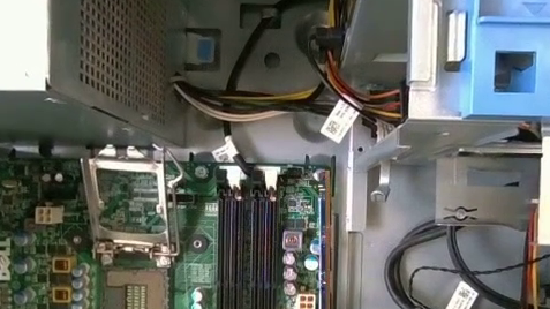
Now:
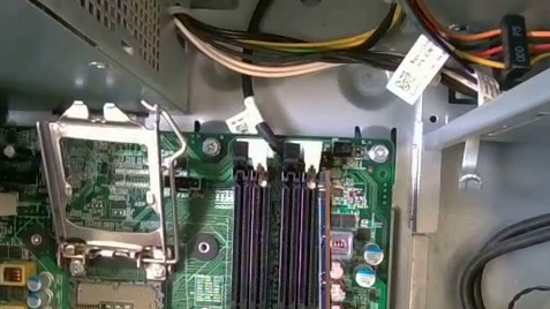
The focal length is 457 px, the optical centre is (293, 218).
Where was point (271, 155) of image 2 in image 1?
[244, 177]
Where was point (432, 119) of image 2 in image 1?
[360, 149]
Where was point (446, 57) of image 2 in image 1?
[357, 112]
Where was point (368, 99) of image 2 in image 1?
[314, 135]
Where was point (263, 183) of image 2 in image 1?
[238, 198]
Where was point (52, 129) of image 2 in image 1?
[91, 163]
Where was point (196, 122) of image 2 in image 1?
[190, 154]
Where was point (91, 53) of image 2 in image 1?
[121, 124]
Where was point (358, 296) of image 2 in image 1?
[308, 277]
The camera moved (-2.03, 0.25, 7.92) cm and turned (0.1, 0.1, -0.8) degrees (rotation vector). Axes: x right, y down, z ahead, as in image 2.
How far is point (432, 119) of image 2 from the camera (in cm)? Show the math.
Match in image 1: (360, 149)
Lens distortion: small
Corrected for the turn = (360, 149) rotated by (-0.1, -0.1, 0.8) degrees = (360, 151)
Parallax in x = 360 − 432 = -72 px
Pixels from centre = 360 − 293 = 67 px
Depth = (focal length × move right − pixels from centre × move ahead) ÷ parallax = (457 × (-2.03) − 67 × 7.92) ÷ (-72) = (-927.71 − 530.64) ÷ (-72) = -1458.35 ÷ (-72) = 20.3 cm
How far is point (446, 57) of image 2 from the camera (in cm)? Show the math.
Match in image 1: (357, 112)
Lens distortion: small
Corrected for the turn = (357, 112) rotated by (-0.1, -0.1, 0.8) degrees = (358, 114)
Parallax in x = 358 − 446 = -88 px
Pixels from centre = 358 − 293 = 65 px
Depth = (focal length × move right − pixels from centre × move ahead) ÷ parallax = (457 × (-2.03) − 65 × 7.92) ÷ (-88) = (-927.71 − 514.8) ÷ (-88) = -1442.51 ÷ (-88) = 16.4 cm
